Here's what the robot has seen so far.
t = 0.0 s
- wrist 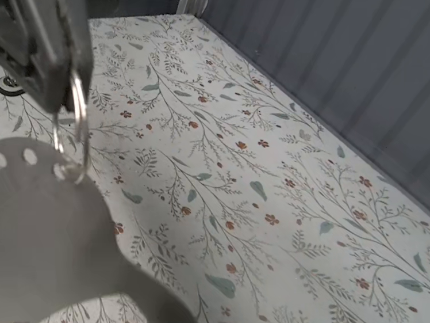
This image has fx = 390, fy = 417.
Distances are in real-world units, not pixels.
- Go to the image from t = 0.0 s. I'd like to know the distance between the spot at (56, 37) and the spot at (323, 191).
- Approximately 56.7 cm.
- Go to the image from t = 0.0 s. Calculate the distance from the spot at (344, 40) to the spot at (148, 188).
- Approximately 44.2 cm.
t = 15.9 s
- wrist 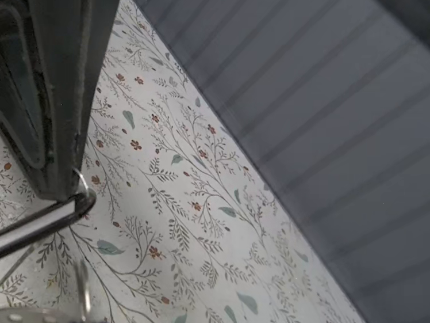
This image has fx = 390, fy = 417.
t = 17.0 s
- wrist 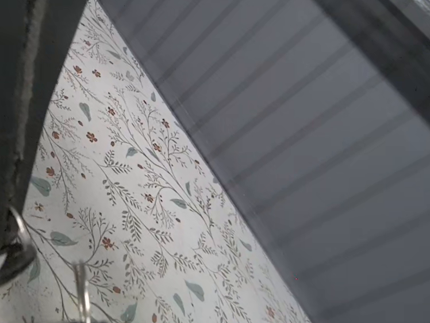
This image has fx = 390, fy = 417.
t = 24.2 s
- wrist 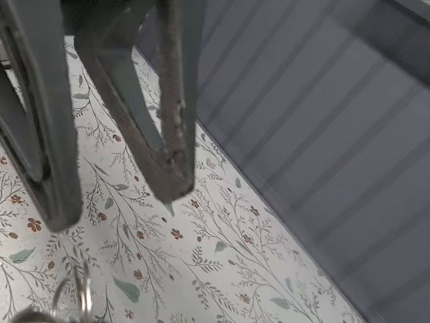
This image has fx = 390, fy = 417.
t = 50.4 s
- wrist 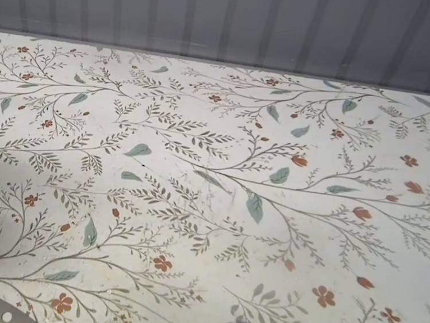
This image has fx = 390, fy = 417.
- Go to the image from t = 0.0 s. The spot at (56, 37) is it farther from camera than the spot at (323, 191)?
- No.
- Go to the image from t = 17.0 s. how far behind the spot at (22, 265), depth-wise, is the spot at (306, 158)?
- Approximately 59.7 cm.
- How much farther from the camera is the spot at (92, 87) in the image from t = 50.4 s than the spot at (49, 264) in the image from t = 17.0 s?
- 15.6 cm.
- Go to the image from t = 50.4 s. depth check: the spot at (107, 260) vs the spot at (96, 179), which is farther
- The spot at (96, 179).
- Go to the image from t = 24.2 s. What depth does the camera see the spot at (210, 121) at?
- Approximately 84.9 cm.
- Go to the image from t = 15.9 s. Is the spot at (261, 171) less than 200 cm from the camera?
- Yes.
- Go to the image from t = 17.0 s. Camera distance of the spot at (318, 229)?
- Approximately 68.7 cm.
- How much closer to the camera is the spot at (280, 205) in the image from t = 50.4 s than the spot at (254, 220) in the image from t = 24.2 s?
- 25.5 cm.
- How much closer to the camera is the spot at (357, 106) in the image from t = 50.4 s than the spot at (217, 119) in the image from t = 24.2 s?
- 26.9 cm.
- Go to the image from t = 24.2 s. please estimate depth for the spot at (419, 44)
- Approximately 64.1 cm.
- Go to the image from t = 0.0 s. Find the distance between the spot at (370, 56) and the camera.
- Approximately 71.2 cm.
